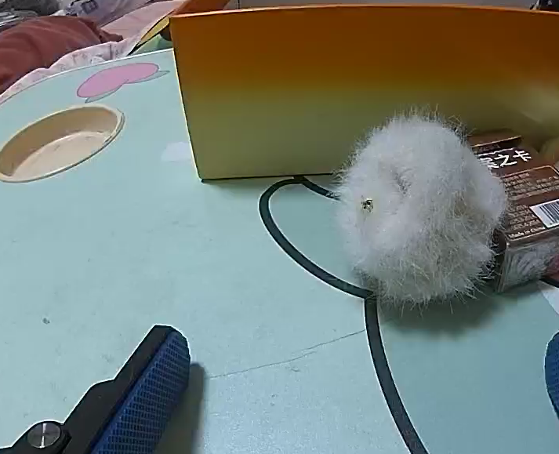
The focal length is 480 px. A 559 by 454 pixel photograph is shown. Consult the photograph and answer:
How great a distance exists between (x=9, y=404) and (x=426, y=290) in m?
0.12

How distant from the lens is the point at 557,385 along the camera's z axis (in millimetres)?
97

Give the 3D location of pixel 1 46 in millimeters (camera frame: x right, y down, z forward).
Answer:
(-578, -344, 809)

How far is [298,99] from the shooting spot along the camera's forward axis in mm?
169

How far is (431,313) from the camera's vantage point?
0.433ft

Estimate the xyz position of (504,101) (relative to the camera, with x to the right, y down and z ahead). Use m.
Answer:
(0.082, -0.046, 0.159)

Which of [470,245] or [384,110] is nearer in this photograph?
[470,245]

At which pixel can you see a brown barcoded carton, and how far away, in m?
[540,219], 0.127 m

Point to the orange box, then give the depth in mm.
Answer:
(446, 85), 159 mm

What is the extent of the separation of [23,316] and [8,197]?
8.5 centimetres

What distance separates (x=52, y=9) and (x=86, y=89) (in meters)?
1.24

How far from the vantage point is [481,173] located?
0.12 m

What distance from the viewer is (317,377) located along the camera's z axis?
4.76 inches

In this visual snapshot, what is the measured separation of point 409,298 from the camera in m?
0.13

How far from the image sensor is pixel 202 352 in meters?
0.13

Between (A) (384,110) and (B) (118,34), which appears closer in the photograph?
(A) (384,110)

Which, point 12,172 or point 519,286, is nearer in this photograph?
point 519,286

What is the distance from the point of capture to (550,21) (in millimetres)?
137

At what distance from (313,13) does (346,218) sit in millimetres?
70

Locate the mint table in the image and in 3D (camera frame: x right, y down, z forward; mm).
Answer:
(54, 289), at (-80, 22, 156)
